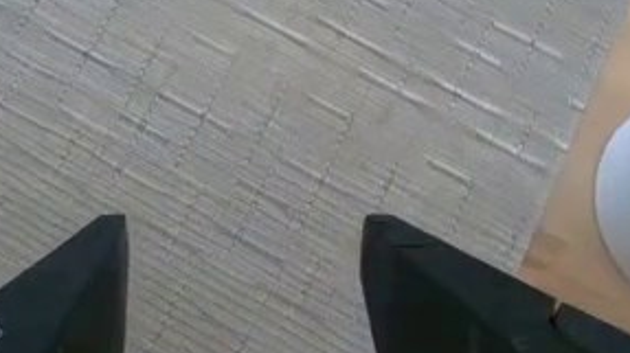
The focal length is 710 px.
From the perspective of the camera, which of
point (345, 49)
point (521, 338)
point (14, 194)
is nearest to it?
point (521, 338)

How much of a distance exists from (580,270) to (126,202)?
0.189m

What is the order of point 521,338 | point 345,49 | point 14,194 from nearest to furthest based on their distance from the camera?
1. point 521,338
2. point 14,194
3. point 345,49

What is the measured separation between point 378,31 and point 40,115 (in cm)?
15.0

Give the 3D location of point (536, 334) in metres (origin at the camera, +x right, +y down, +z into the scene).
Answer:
(0.021, 0.015, 0.074)

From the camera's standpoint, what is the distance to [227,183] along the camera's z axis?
0.294 metres

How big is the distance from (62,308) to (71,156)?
0.226 m

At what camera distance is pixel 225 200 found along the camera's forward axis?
29.3 centimetres

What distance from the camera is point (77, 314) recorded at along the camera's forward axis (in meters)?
0.071

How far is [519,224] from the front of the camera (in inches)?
12.43

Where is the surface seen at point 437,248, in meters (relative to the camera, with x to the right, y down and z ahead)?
(0.015, 0.009, 0.097)

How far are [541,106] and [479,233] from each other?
6.3cm

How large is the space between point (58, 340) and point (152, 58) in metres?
0.246

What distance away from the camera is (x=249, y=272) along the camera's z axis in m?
0.290

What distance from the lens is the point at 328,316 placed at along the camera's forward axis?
293 mm

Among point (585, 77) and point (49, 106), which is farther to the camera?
point (585, 77)

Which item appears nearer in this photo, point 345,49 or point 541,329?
point 541,329

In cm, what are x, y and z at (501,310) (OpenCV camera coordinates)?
(1.9, 1.4, 8.0)

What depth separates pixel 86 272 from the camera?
0.080 metres

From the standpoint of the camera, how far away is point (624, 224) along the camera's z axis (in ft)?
1.003

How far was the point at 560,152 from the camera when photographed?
32.5 centimetres
